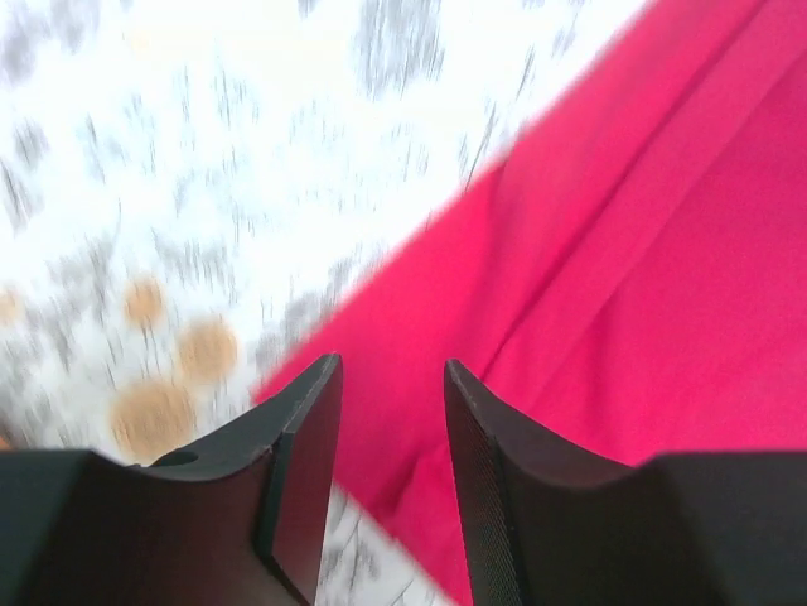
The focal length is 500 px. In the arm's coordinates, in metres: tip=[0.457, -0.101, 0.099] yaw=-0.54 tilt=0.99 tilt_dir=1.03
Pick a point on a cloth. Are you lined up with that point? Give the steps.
Cloth: at (614, 277)
Where the gripper would land if it went straight down: (391, 365)
Offset right in the picture ≈ 0.104 m
Offset up in the picture ≈ 0.042 m
Picture right, in the arm's axes = (cos(yaw), sin(yaw)) = (cos(-0.54), sin(-0.54)) = (0.858, -0.514)
Picture up, in the arm's axes = (-sin(yaw), cos(yaw)) = (0.514, 0.858)
Move = offset right × picture right + offset up × picture up = 0.104 × (0.858, -0.514) + 0.042 × (0.514, 0.858) = (0.111, -0.017) m
New position = tip + move = (0.457, -0.101) + (0.111, -0.017) = (0.568, -0.118) m
Length of the move = √(0.111² + (-0.017)²) = 0.112 m
Lined up (within 0.02 m)? 0.112 ≥ 0.02, so no
